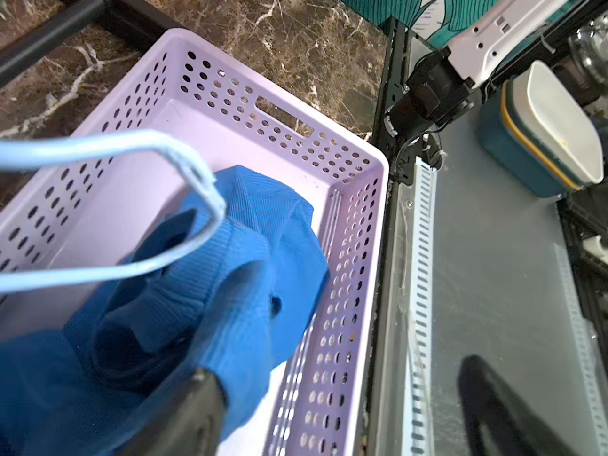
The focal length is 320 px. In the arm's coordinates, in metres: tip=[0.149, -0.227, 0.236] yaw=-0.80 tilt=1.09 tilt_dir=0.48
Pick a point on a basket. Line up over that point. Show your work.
Basket: pixel (85, 210)
Where the gripper would land: (210, 387)
Offset right in the image ~ -0.127 m
Offset up in the image ~ 0.119 m
Image right, in the arm's axes = (cos(yaw), sin(yaw)) = (cos(-0.80), sin(-0.80)) = (0.697, -0.717)
Image up, in the arm's axes = (-sin(yaw), cos(yaw)) = (0.717, 0.697)
Move = offset right * image right + offset up * image up = -0.127 * (0.697, -0.717) + 0.119 * (0.717, 0.697) = (-0.003, 0.174) m
Goal = tip + move = (0.149, -0.227) + (-0.003, 0.174) = (0.146, -0.053) m
Distance to move = sqrt((-0.003)**2 + 0.174**2) = 0.174 m
Already lined up (within 0.02 m)? 0.174 >= 0.02, so no
